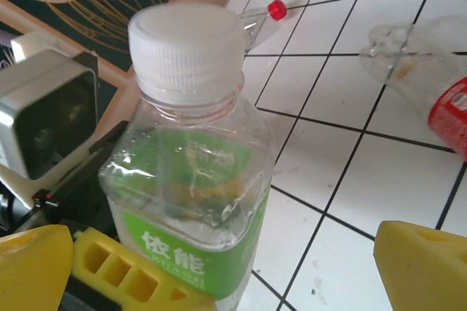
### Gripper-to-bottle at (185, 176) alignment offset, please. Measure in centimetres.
1.2 cm to the left and 1.4 cm up.

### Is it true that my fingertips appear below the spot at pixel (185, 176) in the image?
Yes.

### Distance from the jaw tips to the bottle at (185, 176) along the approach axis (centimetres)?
About 1.2 cm.

